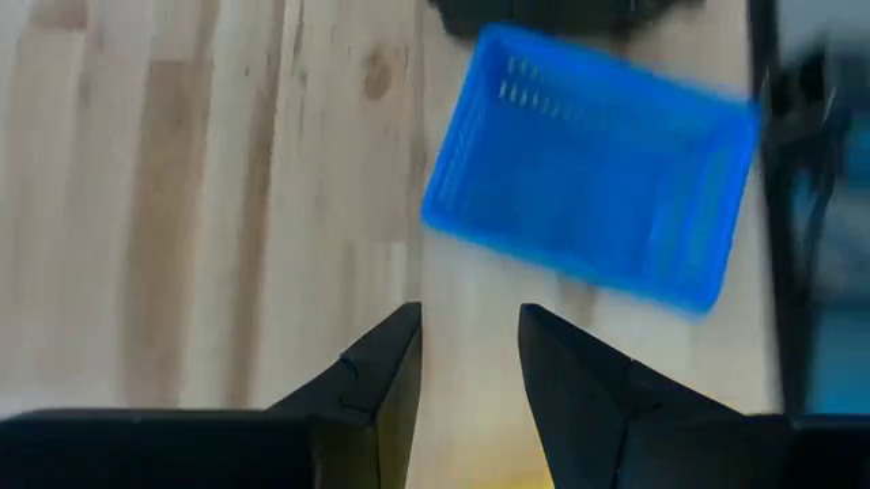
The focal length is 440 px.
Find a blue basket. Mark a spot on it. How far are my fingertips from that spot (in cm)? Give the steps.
Where the fingertips would meet: at (479, 325), depth ~ 11.0 cm
Blue basket: at (596, 155), depth ~ 29.2 cm
Forward = object depth - fingertip depth = 29.2 - 11.0 = 18.2 cm
Right of the fingertips ~ 9.5 cm
Down from the fingertips ~ -8.1 cm
Straight-line distance = sqrt(forward**2 + right**2 + down**2) = sqrt(18.2**2 + 9.5**2 + (-8.1)**2) = 22.1 cm
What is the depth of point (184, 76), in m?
0.292
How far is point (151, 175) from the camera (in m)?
0.283
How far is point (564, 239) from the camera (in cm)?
28.5
